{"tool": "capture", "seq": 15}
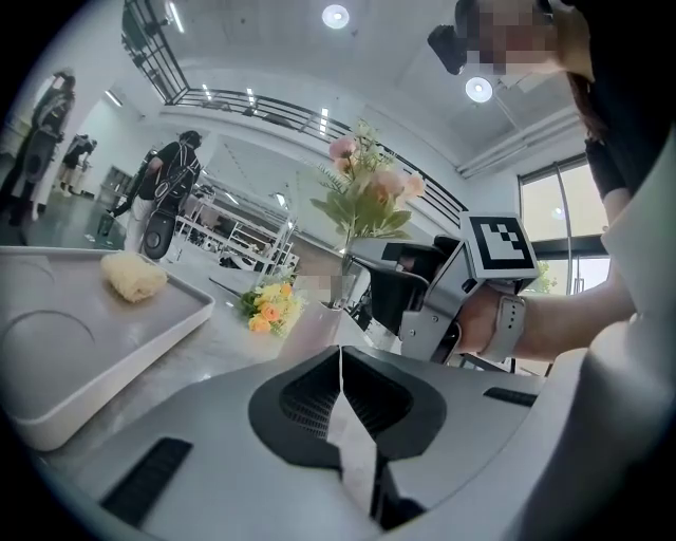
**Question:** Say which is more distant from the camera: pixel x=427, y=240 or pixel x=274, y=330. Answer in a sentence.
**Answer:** Of the two, pixel x=427, y=240 and pixel x=274, y=330, the farther is pixel x=427, y=240.

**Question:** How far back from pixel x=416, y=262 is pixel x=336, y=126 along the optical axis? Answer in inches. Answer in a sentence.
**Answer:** Depth-wise, pixel x=336, y=126 exceeds pixel x=416, y=262 by 88.2 inches.

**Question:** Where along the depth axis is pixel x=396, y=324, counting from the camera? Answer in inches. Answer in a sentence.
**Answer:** The z-distance from the camera to pixel x=396, y=324 is 5.9 inches.

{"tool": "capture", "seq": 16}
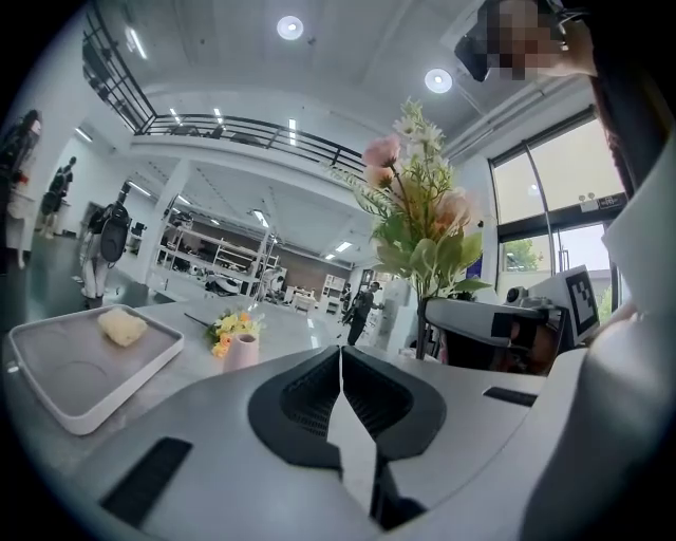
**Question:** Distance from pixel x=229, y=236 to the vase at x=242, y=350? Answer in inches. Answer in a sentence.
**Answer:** In the real scene, the vase at x=242, y=350 and pixel x=229, y=236 are separated by 251.2 inches, point to point.

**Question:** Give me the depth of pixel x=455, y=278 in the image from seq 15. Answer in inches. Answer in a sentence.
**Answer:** The camera's distance to pixel x=455, y=278 in the image from seq 15 comes out to 4.2 inches.

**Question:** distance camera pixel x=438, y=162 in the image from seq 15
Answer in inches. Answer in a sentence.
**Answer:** Seen from the camera, pixel x=438, y=162 in the image from seq 15 lies at a depth of 114.0 inches.

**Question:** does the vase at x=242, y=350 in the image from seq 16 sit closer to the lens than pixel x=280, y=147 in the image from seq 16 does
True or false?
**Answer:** true

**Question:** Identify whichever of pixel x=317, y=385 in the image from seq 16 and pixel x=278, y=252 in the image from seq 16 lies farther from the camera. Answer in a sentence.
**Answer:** Between pixel x=317, y=385 in the image from seq 16 and pixel x=278, y=252 in the image from seq 16, the one lying at greater depth is pixel x=278, y=252 in the image from seq 16.

